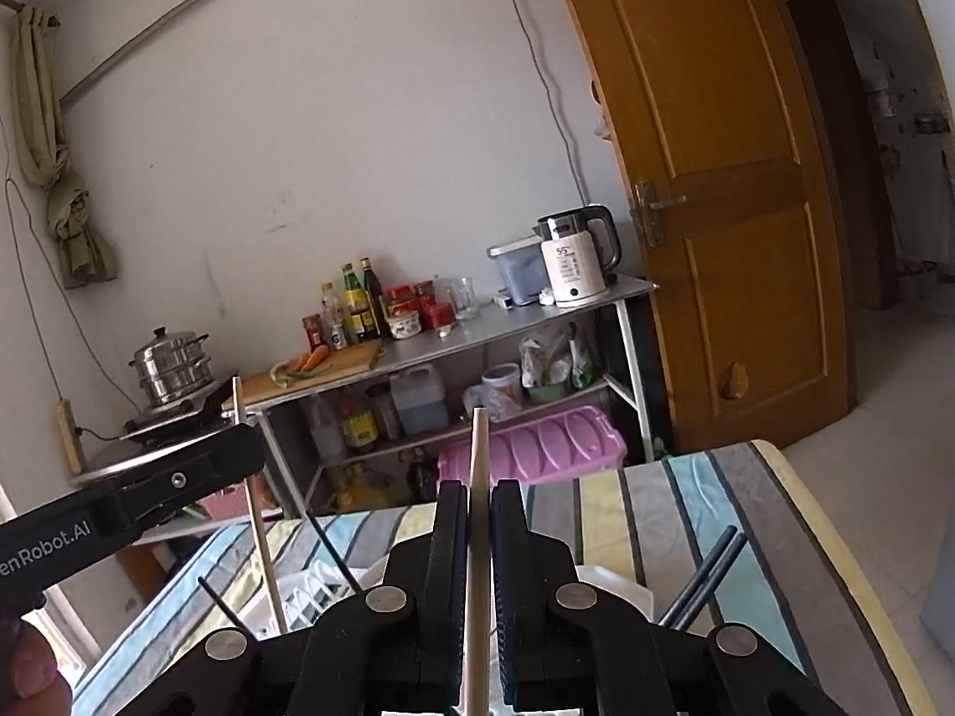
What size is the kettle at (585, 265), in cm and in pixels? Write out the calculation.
Real size ≈ 23.0 cm
Endpoints: (570, 210), (594, 296)
Size in pixels = √((594 - 570)² + (296 - 210)²) = 89 px
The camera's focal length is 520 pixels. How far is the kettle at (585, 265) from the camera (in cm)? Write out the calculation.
Depth = focal length × real size / size in pixels = 520 × 23.0 / 89 = 134.4 cm
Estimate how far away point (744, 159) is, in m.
1.319
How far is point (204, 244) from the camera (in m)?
1.608
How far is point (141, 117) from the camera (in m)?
1.461
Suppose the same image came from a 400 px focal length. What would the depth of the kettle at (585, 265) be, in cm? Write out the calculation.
Depth = focal length × real size / size in pixels = 400 × 23.0 / 89 = 103.4 cm
